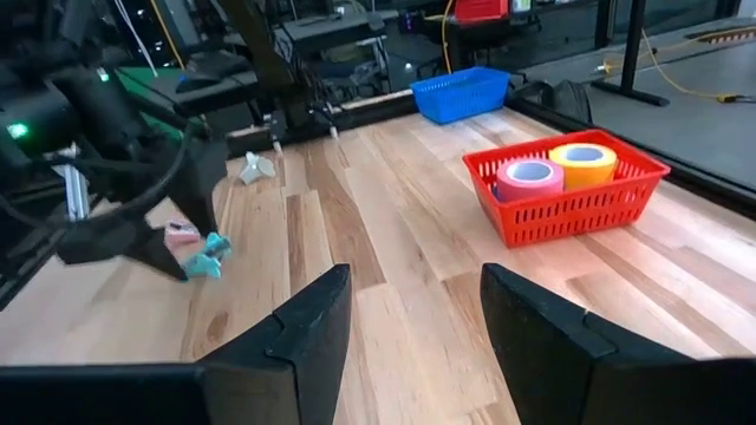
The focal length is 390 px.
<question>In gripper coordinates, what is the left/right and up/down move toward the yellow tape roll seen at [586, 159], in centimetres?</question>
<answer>18.8 cm to the right, 2.6 cm down</answer>
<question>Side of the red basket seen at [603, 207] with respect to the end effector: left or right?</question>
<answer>right</answer>
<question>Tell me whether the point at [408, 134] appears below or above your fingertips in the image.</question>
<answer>above</answer>
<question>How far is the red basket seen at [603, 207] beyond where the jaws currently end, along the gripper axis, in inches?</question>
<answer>8.8 in</answer>
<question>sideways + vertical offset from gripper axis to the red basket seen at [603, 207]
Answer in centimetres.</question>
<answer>18.4 cm to the right, 5.8 cm down</answer>
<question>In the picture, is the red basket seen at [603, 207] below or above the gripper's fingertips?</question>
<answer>above</answer>
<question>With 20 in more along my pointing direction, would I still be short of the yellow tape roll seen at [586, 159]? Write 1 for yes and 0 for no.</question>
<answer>0</answer>
